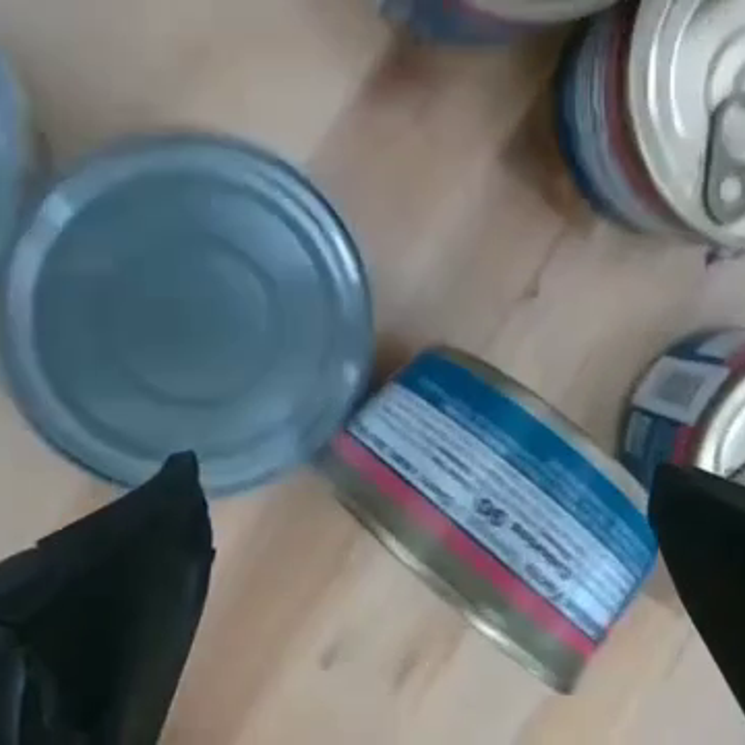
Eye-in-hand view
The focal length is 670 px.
<question>In photo terms, if a rope tied to the top tin at (185, 313) is pulled rightwards, does the top tin at (185, 313) move toward the centre or away from the centre?
1: toward the centre
2: away from the centre</question>
<answer>1</answer>
<question>If you counted objects on each side of the photo's vertical midline, which side's count, right or left, would leave out the blue-and-red-labelled tin at (485, 487)?
1: left
2: right</question>
<answer>1</answer>
<question>To drop the blue-and-red-labelled tin at (485, 487) out of the shot soonest, which way should the camera pan, right or left?
1: left
2: right</question>
<answer>1</answer>
